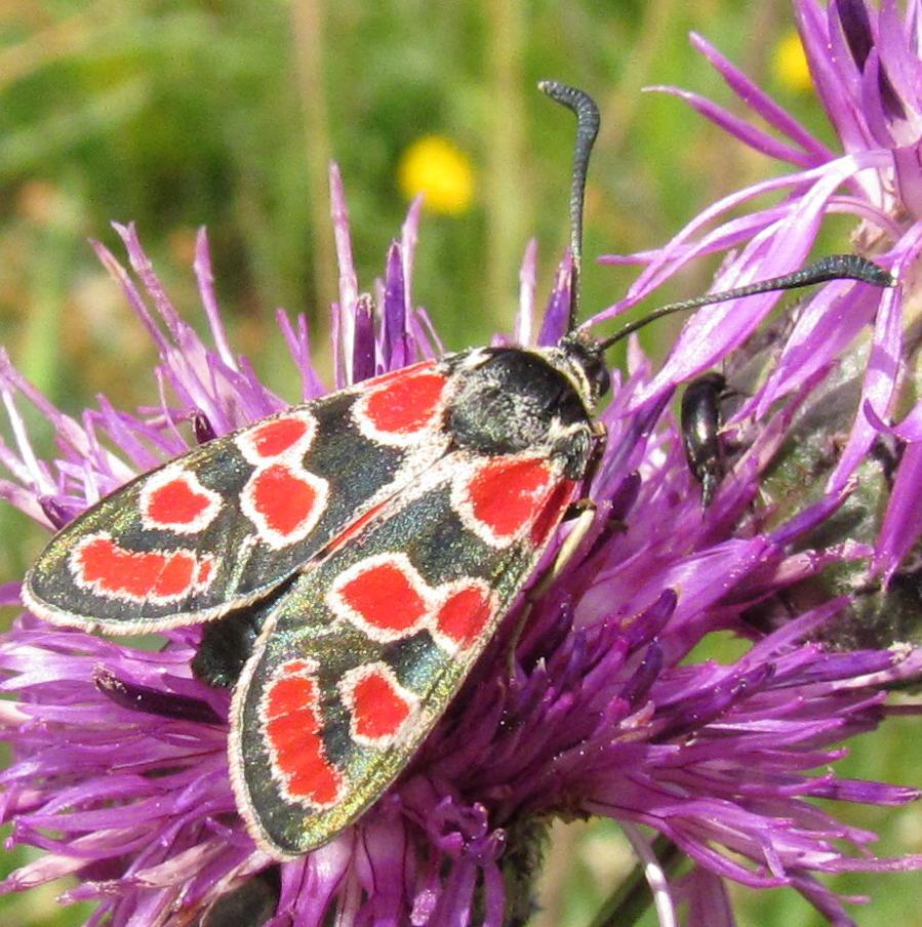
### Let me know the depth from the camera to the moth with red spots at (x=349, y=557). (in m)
0.059 m.

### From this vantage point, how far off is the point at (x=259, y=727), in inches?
Looks like 2.2 in.

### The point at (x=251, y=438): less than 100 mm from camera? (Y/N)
Y

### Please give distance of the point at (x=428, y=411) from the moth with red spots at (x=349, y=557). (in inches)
0.2 in or so.

